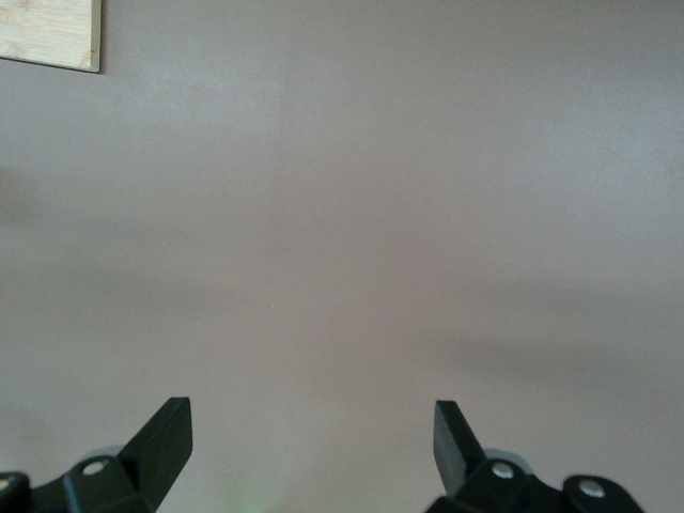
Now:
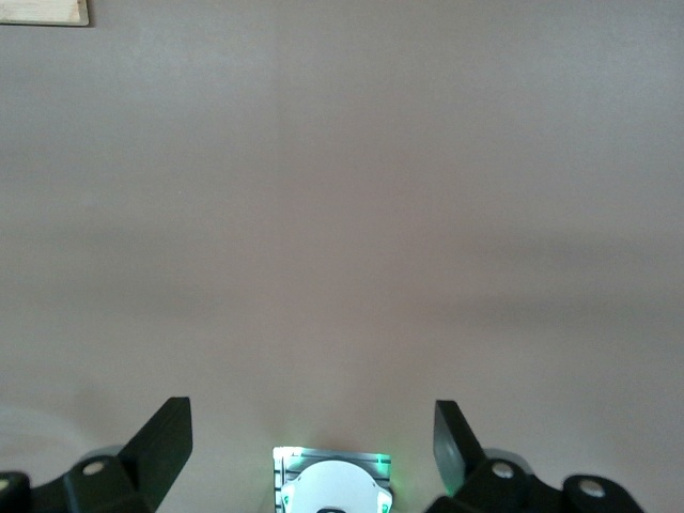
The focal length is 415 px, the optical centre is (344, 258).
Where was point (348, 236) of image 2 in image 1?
[332, 309]
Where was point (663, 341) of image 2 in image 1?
[645, 454]
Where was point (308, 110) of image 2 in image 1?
[305, 180]
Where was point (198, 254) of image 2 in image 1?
[175, 308]
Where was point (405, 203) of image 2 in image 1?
[393, 283]
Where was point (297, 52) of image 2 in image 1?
[301, 124]
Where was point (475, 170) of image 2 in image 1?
[466, 259]
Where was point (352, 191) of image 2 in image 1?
[340, 265]
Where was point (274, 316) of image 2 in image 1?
[245, 380]
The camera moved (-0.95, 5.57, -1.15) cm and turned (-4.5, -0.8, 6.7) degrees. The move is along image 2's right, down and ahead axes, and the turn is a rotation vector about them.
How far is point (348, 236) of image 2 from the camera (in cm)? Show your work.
Same point in image 1: (332, 309)
Lens distortion: small
Without the rotation = (332, 309) rotated by (4.5, 0.8, -6.7) degrees = (342, 277)
Disparity in y = 277 - 236 = 41 px
Pixels from centre = 277 - 258 = 19 px
Depth = (focal length * move down - pixels from centre * move ahead) / disparity = (415 * 5.57 - 19 * (-1.15)) / 41 = (2311.55 - (-21.85)) / 41 = 2333.4 / 41 = 56.9 cm
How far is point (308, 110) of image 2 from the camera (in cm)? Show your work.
Same point in image 1: (305, 180)
Lens distortion: small
Without the rotation = (305, 180) rotated by (4.5, 0.8, -6.7) degrees = (299, 151)
Disparity in y = 151 - 110 = 41 px
Pixels from centre = 151 - 258 = -107 px
Depth = (focal length * move down - pixels from centre * move ahead) / disparity = (415 * 5.57 - (-107) * (-1.15)) / 41 = (2311.55 - 123.05) / 41 = 2188.5 / 41 = 53.4 cm
